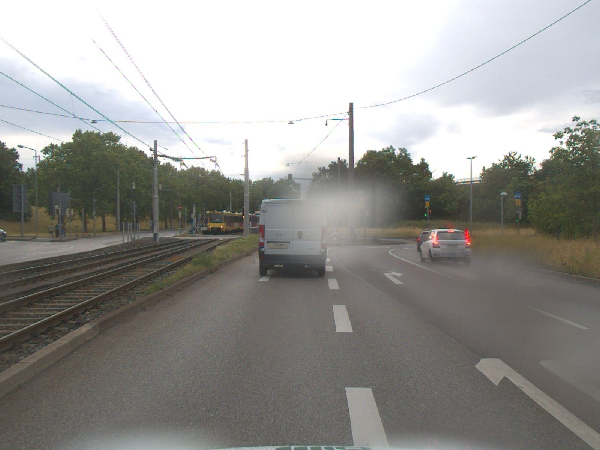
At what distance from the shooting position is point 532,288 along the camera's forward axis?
15861 millimetres

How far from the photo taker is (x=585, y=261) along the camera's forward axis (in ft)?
64.8

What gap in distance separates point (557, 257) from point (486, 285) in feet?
24.8

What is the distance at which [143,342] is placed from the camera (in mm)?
7824

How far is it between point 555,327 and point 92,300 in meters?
9.26

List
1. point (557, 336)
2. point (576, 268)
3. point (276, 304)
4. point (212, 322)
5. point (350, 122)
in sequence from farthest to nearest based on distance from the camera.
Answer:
1. point (350, 122)
2. point (576, 268)
3. point (276, 304)
4. point (212, 322)
5. point (557, 336)

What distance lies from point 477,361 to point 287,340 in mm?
2433

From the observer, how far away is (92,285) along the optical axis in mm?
16552

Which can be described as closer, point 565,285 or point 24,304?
point 24,304

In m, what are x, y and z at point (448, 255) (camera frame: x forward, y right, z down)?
(24.14, 5.90, 1.17)

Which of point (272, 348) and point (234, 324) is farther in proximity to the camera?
point (234, 324)

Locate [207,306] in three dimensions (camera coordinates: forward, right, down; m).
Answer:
(11.32, -1.73, 1.46)

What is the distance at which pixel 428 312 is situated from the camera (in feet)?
36.2

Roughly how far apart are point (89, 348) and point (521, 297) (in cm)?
986

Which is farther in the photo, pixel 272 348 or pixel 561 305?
pixel 561 305

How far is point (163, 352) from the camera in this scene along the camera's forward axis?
7.17 meters

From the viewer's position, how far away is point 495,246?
103 ft

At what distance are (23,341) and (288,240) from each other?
9664 mm

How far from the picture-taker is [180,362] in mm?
6857

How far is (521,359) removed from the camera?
7.15m

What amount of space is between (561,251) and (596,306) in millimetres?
11146

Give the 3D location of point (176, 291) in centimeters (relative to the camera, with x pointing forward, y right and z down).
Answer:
(1344, -274, 140)

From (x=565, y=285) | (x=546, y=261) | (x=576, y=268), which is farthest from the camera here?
(x=546, y=261)
